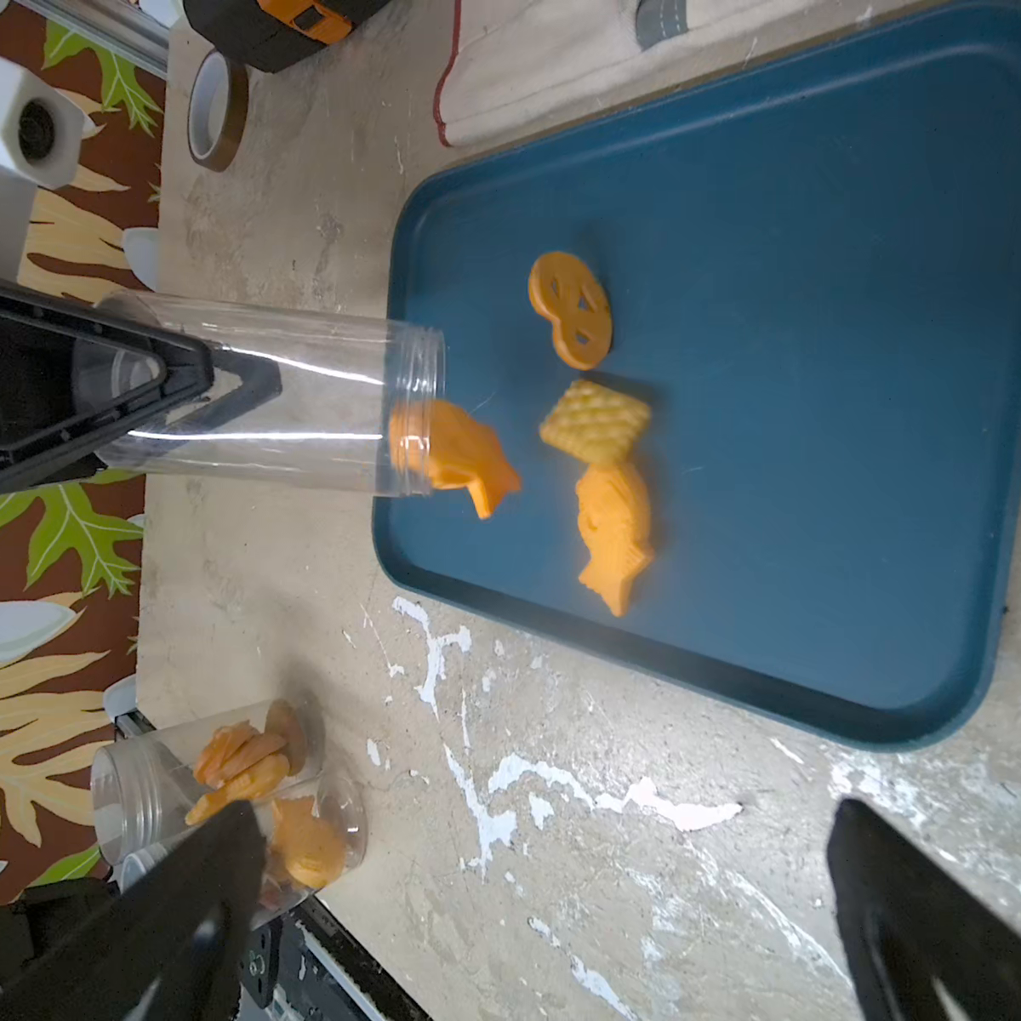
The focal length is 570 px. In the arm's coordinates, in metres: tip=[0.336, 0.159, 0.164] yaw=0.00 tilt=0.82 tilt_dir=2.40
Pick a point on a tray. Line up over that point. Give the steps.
Tray: at (808, 218)
Going straight down, the gripper lands at: (797, 676)
Offset right in the image: about 0.008 m
Offset up in the image: about 0.156 m
Image right, in the arm's axes = (cos(yaw), sin(yaw)) = (cos(0.00), sin(0.00)) = (1.000, 0.000)
Image up, in the arm's axes = (-sin(yaw), cos(yaw)) = (0.000, 1.000)
Move = offset right * image right + offset up * image up = 0.008 * (1.000, 0.000) + 0.156 * (0.000, 1.000) = (0.008, 0.156) m
Target = tip + move = (0.336, 0.159) + (0.008, 0.156) = (0.344, 0.315) m
Length of the move = sqrt(0.008^2 + 0.156^2) = 0.156 m
Lined up already (within 0.02 m)? 0.156 >= 0.02, so no
